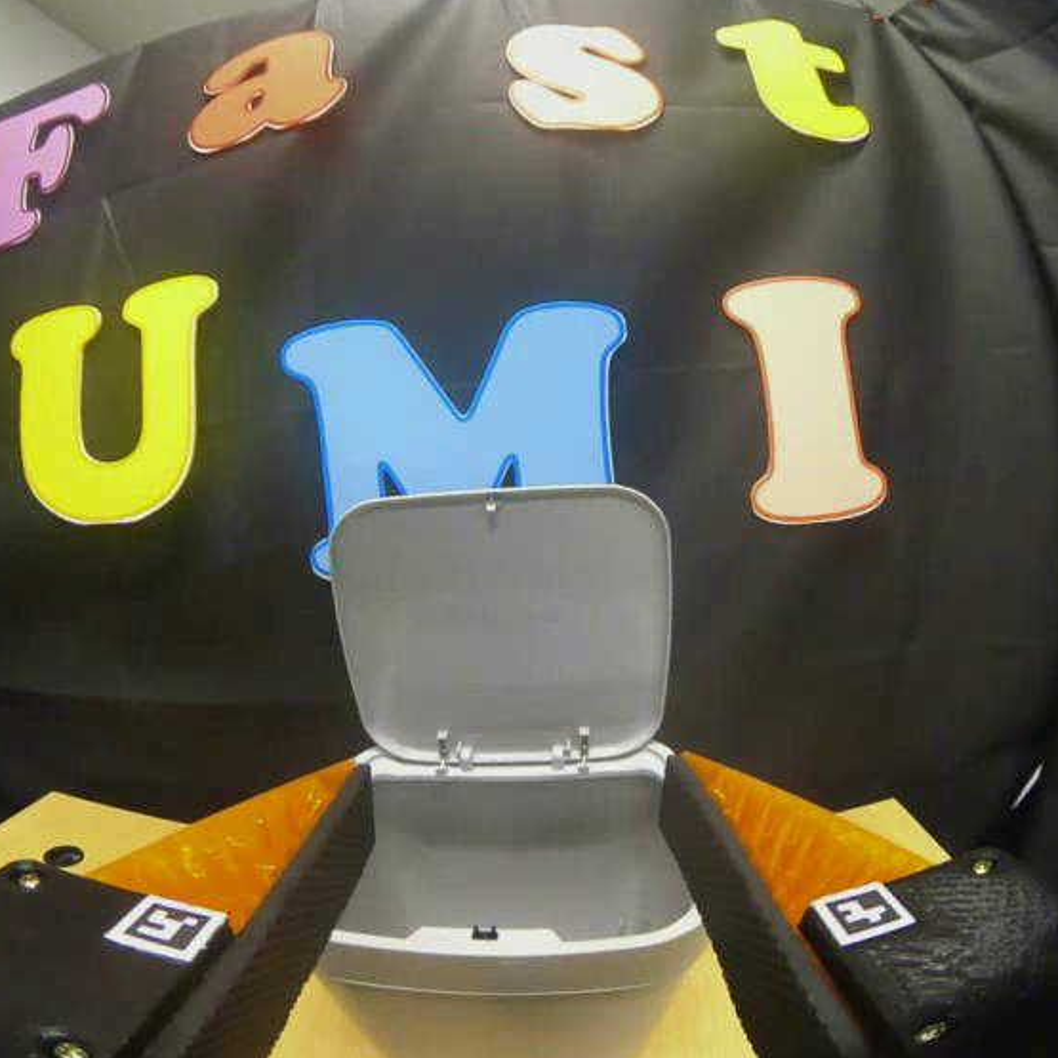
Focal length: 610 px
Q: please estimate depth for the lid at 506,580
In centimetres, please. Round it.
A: ~33 centimetres
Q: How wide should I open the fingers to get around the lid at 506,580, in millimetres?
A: ~190 millimetres
